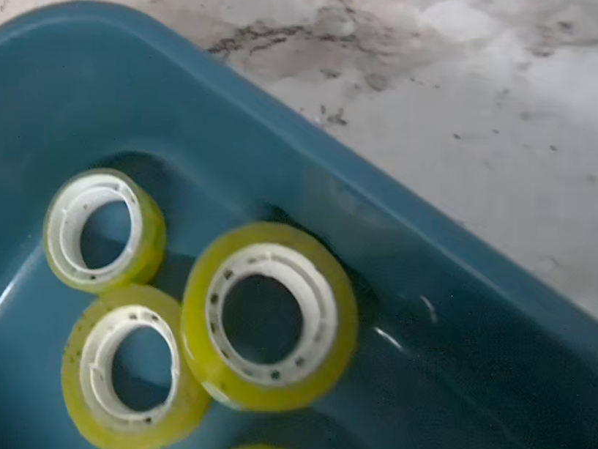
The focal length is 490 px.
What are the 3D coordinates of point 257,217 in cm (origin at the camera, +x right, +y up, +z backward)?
(-1.5, 0.2, -16.0)

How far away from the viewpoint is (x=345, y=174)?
10.0cm

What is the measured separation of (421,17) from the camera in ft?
0.595

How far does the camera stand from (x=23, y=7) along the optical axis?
0.209m

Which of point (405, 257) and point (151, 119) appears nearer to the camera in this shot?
point (405, 257)

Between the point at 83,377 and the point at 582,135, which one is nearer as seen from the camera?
the point at 83,377

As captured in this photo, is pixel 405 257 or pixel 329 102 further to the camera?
pixel 329 102

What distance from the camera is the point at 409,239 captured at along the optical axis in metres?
0.100

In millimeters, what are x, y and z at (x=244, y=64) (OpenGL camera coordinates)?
(-22, 54, -187)

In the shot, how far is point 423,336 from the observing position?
0.458 ft

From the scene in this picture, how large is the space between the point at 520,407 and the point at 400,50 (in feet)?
0.356

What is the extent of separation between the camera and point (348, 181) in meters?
0.100

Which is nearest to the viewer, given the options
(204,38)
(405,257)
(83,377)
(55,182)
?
(405,257)

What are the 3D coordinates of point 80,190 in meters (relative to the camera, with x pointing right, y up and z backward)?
(-0.074, 0.011, -0.156)

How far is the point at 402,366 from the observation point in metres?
0.146

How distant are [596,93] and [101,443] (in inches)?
6.85

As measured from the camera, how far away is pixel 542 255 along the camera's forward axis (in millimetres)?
158

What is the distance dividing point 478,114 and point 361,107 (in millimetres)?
34

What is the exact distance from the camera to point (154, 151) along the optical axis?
168 mm

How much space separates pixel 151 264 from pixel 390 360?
0.079 m

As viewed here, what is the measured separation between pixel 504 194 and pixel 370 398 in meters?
0.069

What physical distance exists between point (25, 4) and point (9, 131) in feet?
0.332

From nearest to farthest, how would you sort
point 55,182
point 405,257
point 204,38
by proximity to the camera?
point 405,257 → point 55,182 → point 204,38
